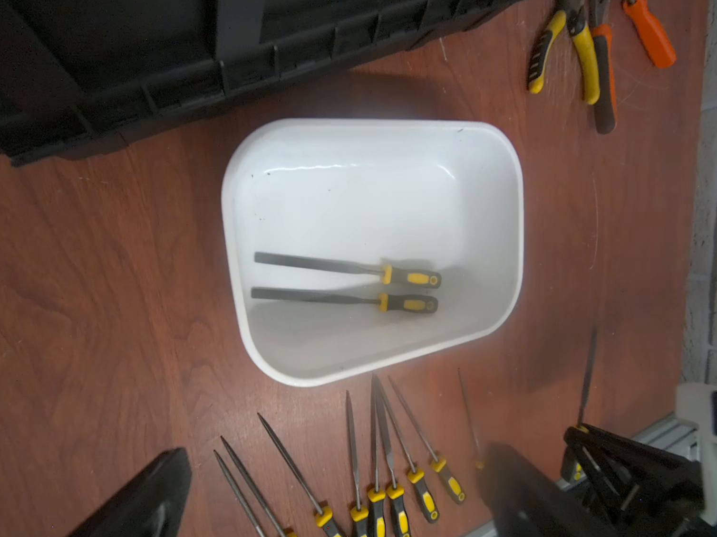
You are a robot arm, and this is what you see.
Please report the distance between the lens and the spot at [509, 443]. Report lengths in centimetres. Relative to the camera, the spot at [509, 443] sits at a depth of 41.1 cm.
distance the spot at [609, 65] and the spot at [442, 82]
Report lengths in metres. Measured in 3D, the distance from the spot at [609, 65] to the spot at [442, 82] is 0.225 m.
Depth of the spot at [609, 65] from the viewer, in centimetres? The distance from the camera to the spot at [609, 65] is 39.2 cm.
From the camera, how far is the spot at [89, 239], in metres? The distance from the camera to the spot at [89, 239] is 0.208 m.
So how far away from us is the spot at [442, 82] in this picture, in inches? The distance between the lens and the spot at [442, 82] is 12.6 in.
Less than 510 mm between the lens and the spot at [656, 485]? yes
